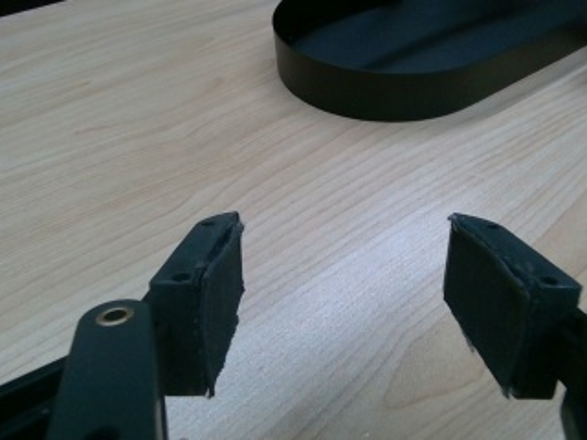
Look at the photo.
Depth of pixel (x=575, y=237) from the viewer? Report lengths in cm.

16.7 centimeters.

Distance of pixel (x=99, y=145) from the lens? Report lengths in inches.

9.1 inches.

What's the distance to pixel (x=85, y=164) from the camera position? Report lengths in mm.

222 millimeters.

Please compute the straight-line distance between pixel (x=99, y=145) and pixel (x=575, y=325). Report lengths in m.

0.238 meters.

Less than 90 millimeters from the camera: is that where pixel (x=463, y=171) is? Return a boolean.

False

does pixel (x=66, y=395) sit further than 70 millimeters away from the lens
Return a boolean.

False

